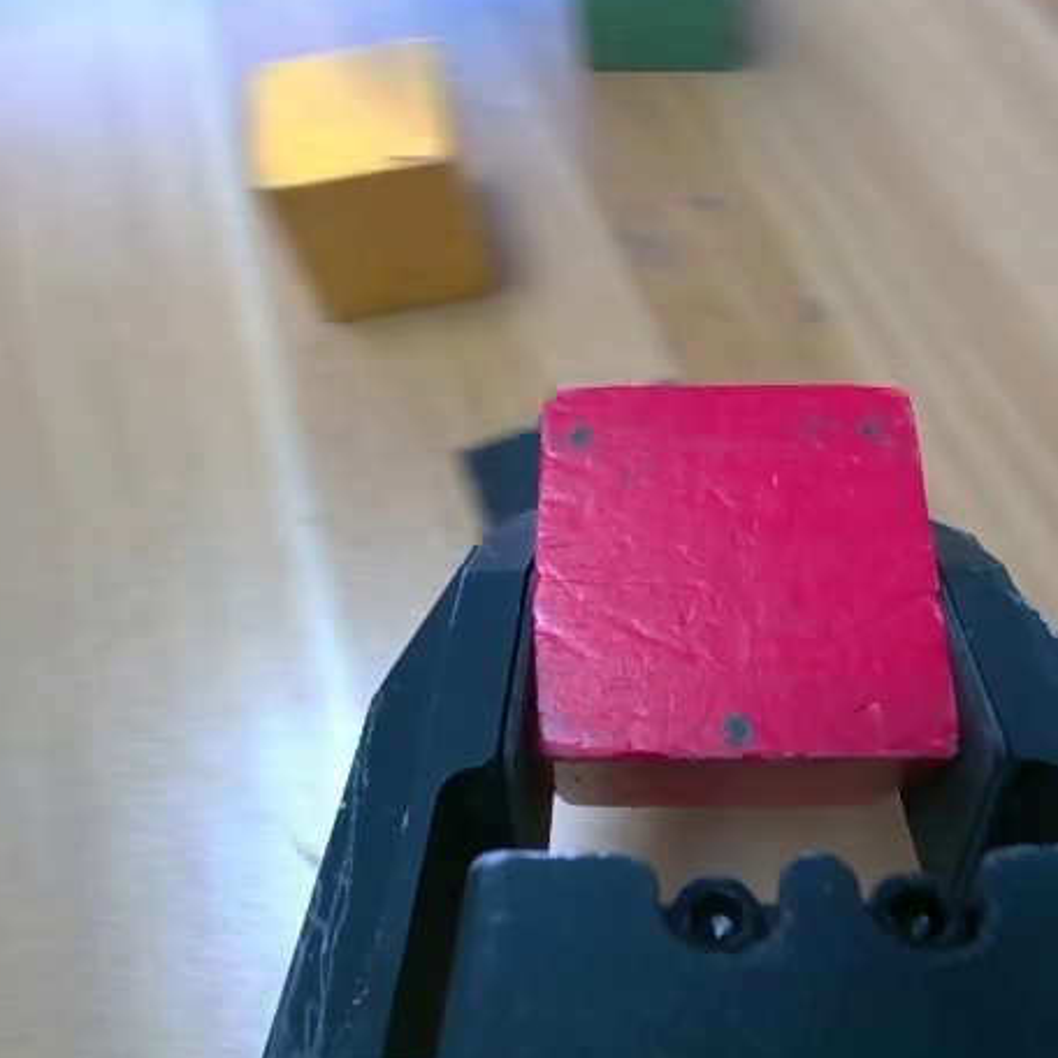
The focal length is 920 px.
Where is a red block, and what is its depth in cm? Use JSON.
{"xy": [750, 581], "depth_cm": 9.0}
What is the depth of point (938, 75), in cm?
23.3
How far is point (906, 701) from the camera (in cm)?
8.6
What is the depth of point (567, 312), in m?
0.203
